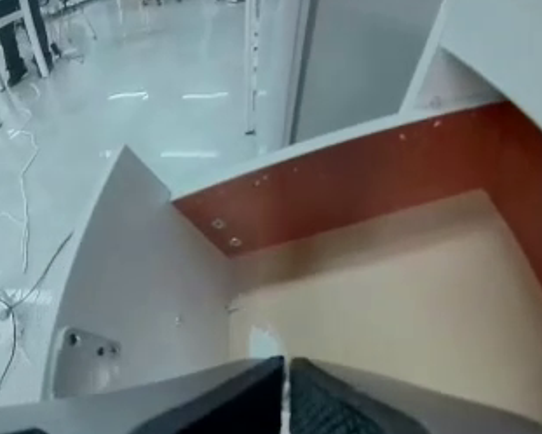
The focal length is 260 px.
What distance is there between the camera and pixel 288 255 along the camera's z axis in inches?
9.97

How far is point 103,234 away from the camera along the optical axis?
0.140 m

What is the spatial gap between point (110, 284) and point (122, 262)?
1.7 centimetres

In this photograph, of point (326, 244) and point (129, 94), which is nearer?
point (326, 244)

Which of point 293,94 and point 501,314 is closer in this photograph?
point 501,314

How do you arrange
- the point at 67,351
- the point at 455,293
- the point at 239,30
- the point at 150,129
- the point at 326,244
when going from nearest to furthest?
the point at 67,351 → the point at 455,293 → the point at 326,244 → the point at 150,129 → the point at 239,30

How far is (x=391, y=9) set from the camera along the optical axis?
36.8 cm

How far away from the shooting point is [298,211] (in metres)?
0.226

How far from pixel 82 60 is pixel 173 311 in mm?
2891

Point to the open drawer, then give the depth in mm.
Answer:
(426, 269), 195 mm

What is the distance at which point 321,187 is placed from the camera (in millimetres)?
204

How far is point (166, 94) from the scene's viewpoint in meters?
1.500

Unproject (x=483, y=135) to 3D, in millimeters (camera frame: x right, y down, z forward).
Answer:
(160, -64, 161)

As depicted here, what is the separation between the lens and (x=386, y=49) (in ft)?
1.409

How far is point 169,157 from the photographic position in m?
1.141

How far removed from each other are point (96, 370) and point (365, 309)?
187 mm

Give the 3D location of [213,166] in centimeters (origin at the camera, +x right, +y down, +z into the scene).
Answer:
(-24.2, -21.2, 108.6)

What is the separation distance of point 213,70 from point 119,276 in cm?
187.2
